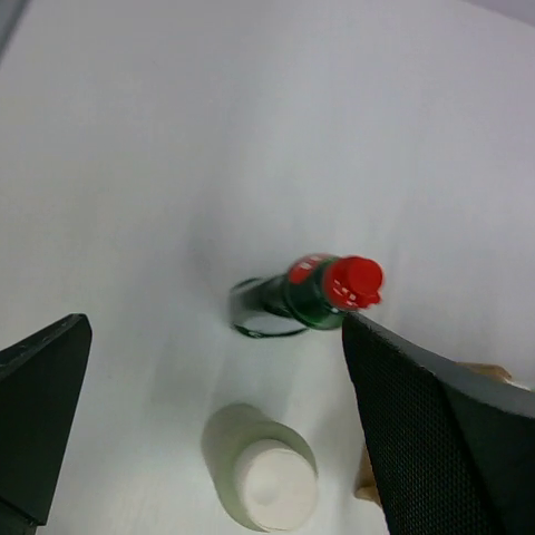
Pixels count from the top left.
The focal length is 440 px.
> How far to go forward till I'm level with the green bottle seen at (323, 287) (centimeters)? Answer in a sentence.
Looking down the gripper's axis, the fingertips are behind the green bottle seen at (323, 287) by 7.2 centimeters.
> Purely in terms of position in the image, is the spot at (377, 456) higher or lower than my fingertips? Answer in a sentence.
The spot at (377, 456) is lower in the image.
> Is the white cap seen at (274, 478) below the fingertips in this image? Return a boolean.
True.
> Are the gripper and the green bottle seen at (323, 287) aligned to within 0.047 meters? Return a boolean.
False
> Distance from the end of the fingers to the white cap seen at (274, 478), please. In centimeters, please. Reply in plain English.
Straight-line range from the fingertips to the white cap seen at (274, 478): 15.2 centimeters.
